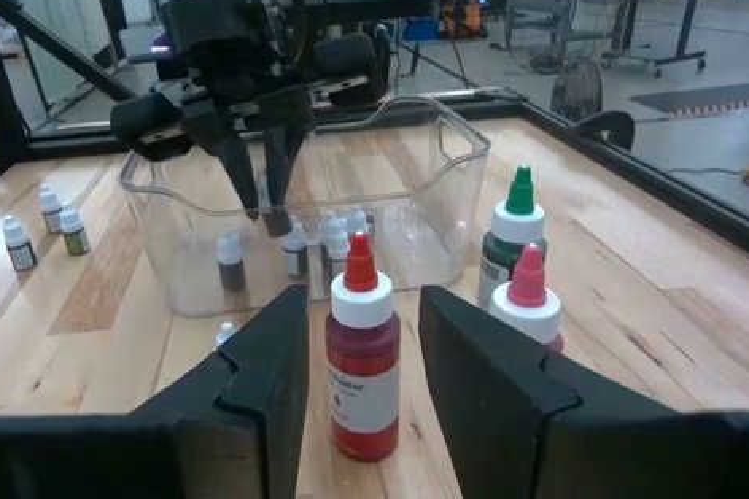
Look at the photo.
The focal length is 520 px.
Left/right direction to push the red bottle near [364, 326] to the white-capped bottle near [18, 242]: left.
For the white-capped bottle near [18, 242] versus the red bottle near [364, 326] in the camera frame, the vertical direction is up.
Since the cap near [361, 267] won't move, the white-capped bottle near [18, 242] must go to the right in the image to meet it.
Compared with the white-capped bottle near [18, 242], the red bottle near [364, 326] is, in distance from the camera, closer.
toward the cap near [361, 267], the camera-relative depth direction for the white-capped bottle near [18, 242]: closer
